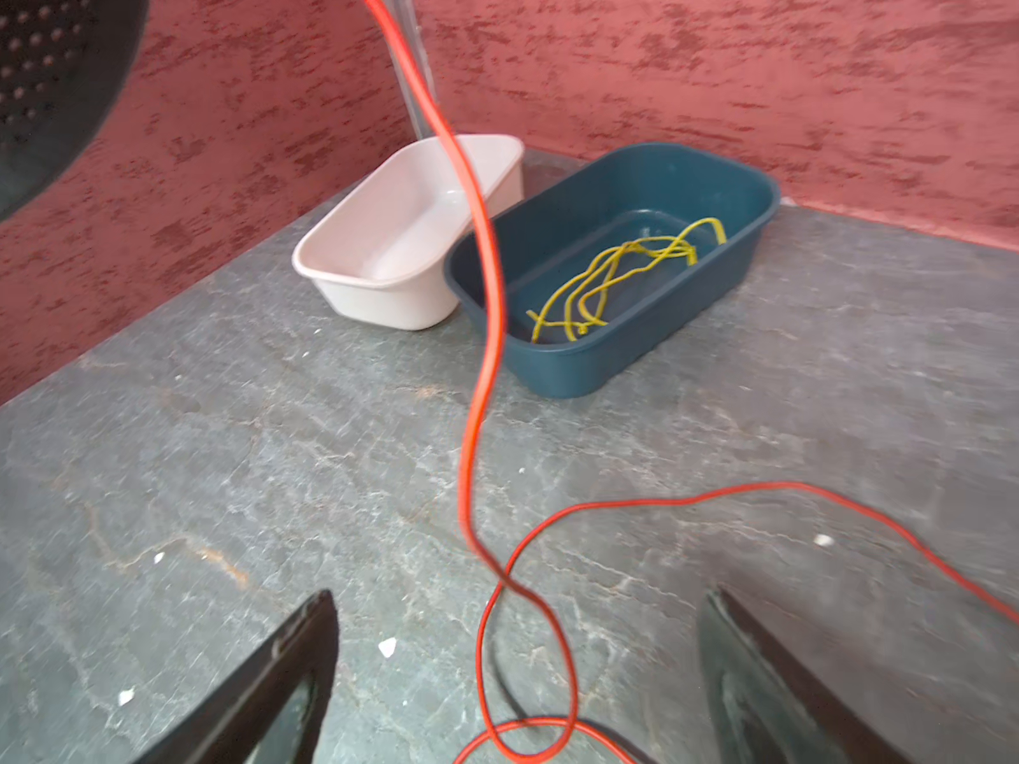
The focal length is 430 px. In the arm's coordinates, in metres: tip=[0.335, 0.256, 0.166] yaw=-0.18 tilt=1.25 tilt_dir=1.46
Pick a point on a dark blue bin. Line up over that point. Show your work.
Dark blue bin: pixel (651, 186)
Where the gripper would land: (572, 723)
Gap right in the image ≈ 0.122 m
Gap up in the image ≈ 0.374 m
Image right, in the arm's axes = (cos(yaw), sin(yaw)) = (cos(-0.18), sin(-0.18)) = (0.984, -0.179)
Image up, in the arm's axes = (-sin(yaw), cos(yaw)) = (0.179, 0.984)
Move = gap right * image right + gap up * image up = 0.122 * (0.984, -0.179) + 0.374 * (0.179, 0.984) = (0.187, 0.346) m
New position = tip + move = (0.335, 0.256) + (0.187, 0.346) = (0.522, 0.602) m
Distance to move = sqrt(0.187^2 + 0.346^2) = 0.393 m
Lined up already (within 0.02 m)? 0.393 >= 0.02, so no
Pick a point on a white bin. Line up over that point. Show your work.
White bin: pixel (370, 256)
Where the gripper would land: (572, 723)
Gap right in the image ≈ -0.178 m
Gap up in the image ≈ 0.393 m
Image right, in the arm's axes = (cos(yaw), sin(yaw)) = (cos(-0.18), sin(-0.18)) = (0.984, -0.179)
Image up, in the arm's axes = (-sin(yaw), cos(yaw)) = (0.179, 0.984)
Move = gap right * image right + gap up * image up = -0.178 * (0.984, -0.179) + 0.393 * (0.179, 0.984) = (-0.105, 0.419) m
New position = tip + move = (0.335, 0.256) + (-0.105, 0.419) = (0.230, 0.675) m
Distance to move = sqrt((-0.105)^2 + 0.419^2) = 0.432 m
Lined up already (within 0.02 m)? 0.432 >= 0.02, so no
